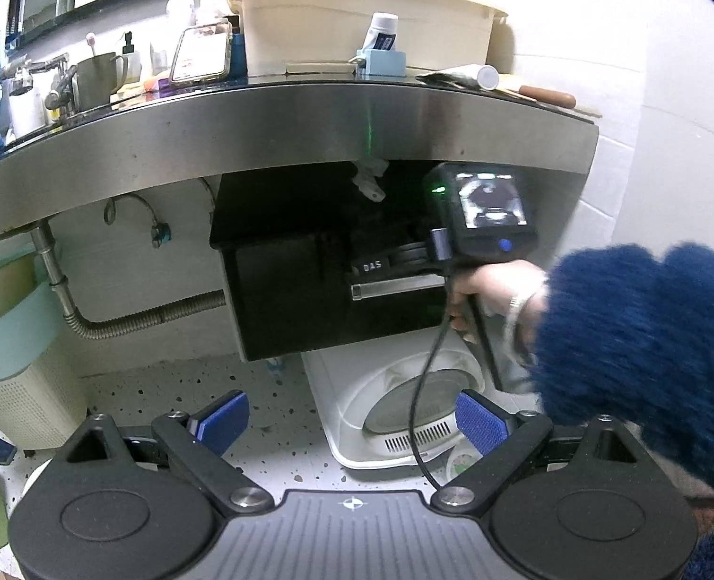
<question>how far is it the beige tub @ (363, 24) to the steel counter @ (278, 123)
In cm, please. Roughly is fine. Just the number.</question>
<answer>28</answer>
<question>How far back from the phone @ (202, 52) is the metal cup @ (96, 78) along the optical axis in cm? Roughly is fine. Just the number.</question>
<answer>8</answer>
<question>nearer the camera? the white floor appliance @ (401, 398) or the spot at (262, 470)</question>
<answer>white floor appliance @ (401, 398)</answer>
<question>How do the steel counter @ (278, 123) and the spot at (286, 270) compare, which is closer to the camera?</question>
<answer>steel counter @ (278, 123)</answer>
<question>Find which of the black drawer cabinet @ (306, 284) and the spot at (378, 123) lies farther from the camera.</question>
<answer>black drawer cabinet @ (306, 284)</answer>
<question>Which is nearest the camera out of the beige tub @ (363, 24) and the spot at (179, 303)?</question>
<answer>beige tub @ (363, 24)</answer>
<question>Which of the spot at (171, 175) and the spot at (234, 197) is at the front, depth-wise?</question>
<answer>spot at (171, 175)</answer>
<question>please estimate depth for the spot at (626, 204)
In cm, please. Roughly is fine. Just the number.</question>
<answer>34</answer>
